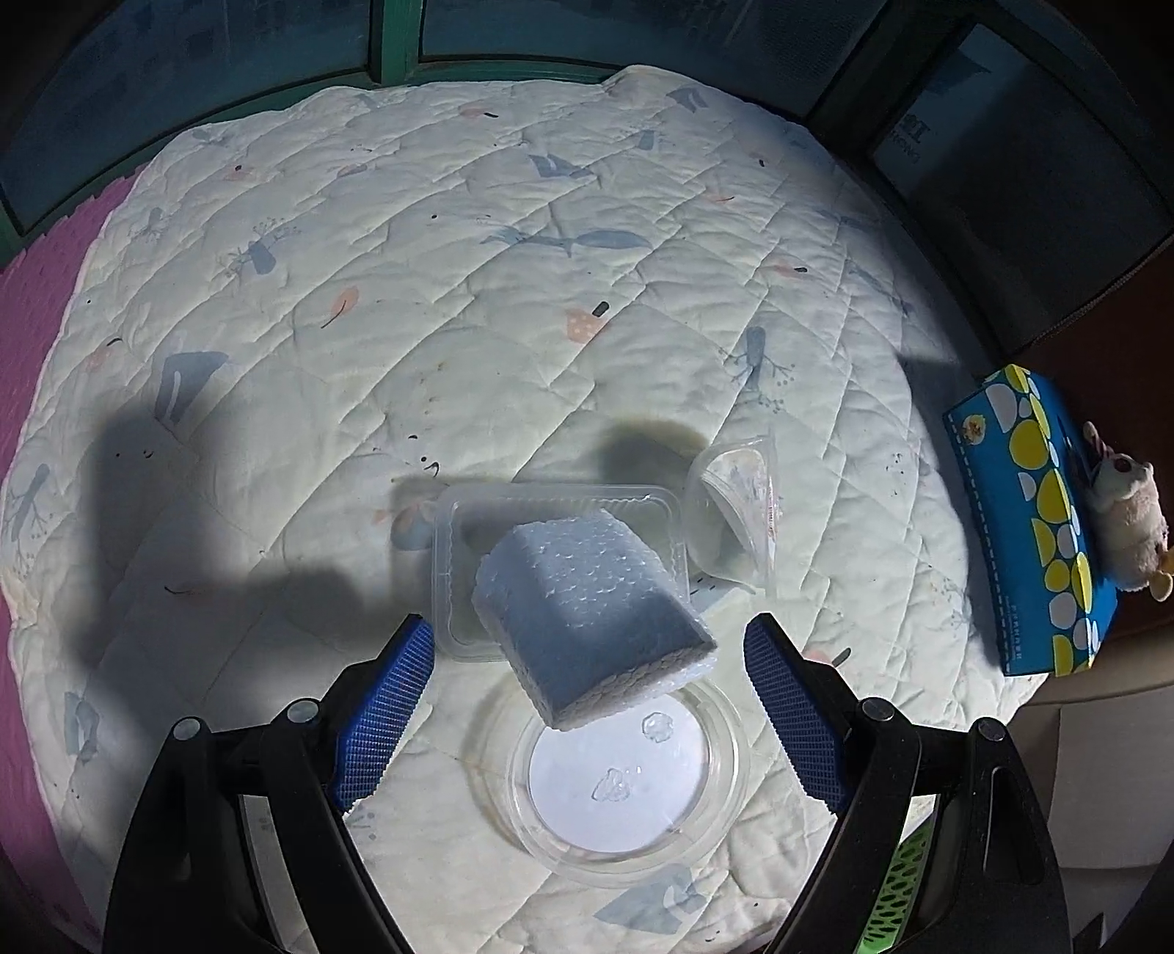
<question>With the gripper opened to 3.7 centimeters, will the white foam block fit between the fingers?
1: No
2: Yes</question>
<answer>1</answer>
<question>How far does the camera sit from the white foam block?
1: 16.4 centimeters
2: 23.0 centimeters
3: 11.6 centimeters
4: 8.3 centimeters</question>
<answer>3</answer>
